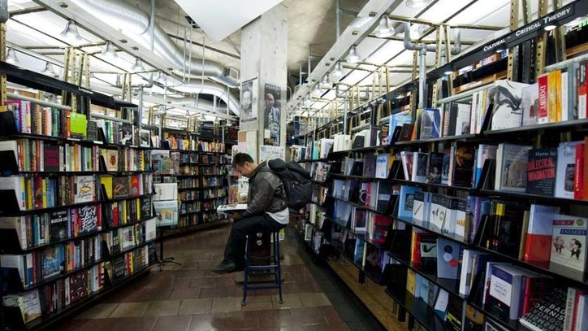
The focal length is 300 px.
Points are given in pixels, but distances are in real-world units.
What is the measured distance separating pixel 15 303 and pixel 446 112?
12.4 feet

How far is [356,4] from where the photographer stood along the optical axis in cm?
480

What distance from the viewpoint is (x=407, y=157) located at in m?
2.67

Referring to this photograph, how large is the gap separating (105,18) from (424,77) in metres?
3.93

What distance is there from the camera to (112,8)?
389cm

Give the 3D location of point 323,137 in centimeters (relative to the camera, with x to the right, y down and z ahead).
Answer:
(64, -61, 652)

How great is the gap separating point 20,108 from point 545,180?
3.74 meters

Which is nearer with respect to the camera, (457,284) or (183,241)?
(457,284)

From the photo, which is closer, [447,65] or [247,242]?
[447,65]

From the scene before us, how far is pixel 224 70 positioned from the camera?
740 cm

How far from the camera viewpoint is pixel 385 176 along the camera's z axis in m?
3.05

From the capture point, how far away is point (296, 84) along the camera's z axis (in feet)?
30.4

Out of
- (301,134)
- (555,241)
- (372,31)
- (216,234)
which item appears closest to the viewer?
(555,241)

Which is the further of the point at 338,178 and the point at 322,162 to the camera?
the point at 322,162

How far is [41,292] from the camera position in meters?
2.77

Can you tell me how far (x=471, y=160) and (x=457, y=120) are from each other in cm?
29

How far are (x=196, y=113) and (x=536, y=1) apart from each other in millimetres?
7385

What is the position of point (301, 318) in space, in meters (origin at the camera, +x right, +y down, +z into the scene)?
(0.08, 1.57, 3.13)

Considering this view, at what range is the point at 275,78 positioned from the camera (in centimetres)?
477

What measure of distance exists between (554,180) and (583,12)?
2.59ft

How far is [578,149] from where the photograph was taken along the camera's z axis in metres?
1.35

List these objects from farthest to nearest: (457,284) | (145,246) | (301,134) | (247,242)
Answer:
(301,134)
(145,246)
(247,242)
(457,284)

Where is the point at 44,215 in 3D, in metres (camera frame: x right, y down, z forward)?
(-2.27, 0.45, 2.78)
